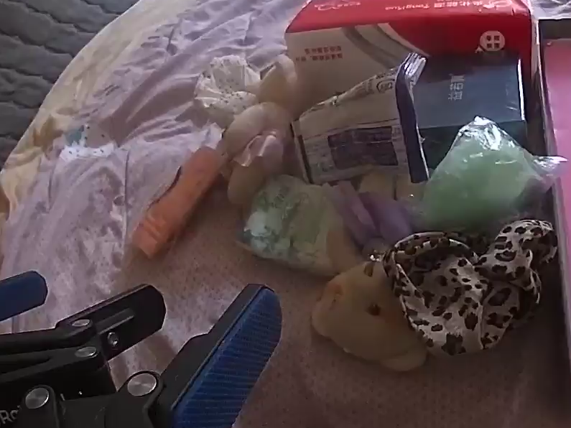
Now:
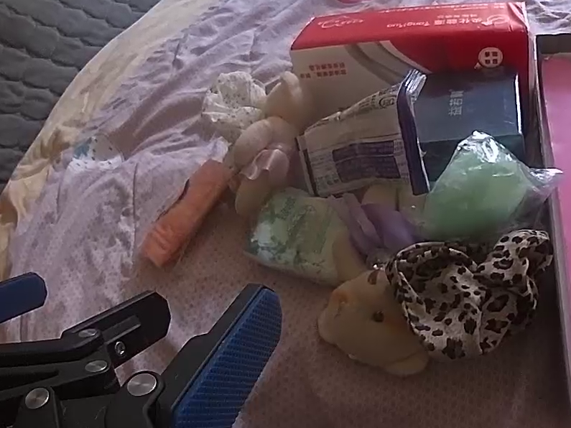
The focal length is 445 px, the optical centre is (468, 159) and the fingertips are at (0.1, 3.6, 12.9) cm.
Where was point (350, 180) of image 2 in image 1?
[346, 167]
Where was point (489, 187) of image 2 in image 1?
[491, 175]
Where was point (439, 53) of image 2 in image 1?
[439, 37]
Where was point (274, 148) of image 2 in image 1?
[268, 134]
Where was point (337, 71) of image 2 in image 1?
[333, 55]
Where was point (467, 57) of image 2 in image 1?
[468, 41]
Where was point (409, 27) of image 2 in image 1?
[408, 10]
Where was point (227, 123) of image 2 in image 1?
[220, 109]
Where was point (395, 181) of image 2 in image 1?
[393, 168]
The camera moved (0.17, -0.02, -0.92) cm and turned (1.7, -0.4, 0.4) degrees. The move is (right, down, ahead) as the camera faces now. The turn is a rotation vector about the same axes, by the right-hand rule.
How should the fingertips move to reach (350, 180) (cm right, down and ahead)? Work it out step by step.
Same point in image 1: (346, 167)
Lens distortion: small
With the camera's turn undone = (346, 167) rotated by (-1.7, 0.4, -0.4) degrees = (349, 181)
Parallax in x = 349 - 350 = -1 px, too small to triangulate
Depth by eye: about 25.9 cm
Right of the camera = (x - centre x) * depth / focal length = (350 - 468) * 25.9 / 445 = -6.9 cm
Down from the camera = (y - centre y) * depth / focal length = (180 - 159) * 25.9 / 445 = 1.2 cm
From the fingertips = (right, down, depth) - fingertips = (-6.9, 1.2, 25.9) - (0.1, 3.6, 12.9) = (-7.0, -2.4, 13.0) cm
If I closed now, would that point be between the fingertips? no
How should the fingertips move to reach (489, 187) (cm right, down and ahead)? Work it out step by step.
Same point in image 1: (491, 175)
Lens distortion: small
With the camera's turn undone = (491, 175) rotated by (-1.7, 0.4, -0.4) degrees = (494, 188)
Parallax in x = 494 - 489 = 5 px, too small to triangulate
Depth by eye: about 21.8 cm
Right of the camera = (x - centre x) * depth / focal length = (489 - 468) * 21.8 / 445 = 1.0 cm
Down from the camera = (y - centre y) * depth / focal length = (187 - 159) * 21.8 / 445 = 1.4 cm
From the fingertips = (right, down, depth) - fingertips = (1.0, 1.4, 21.8) - (0.1, 3.6, 12.9) = (0.9, -2.2, 8.9) cm
If I closed now, would that point be between the fingertips? no
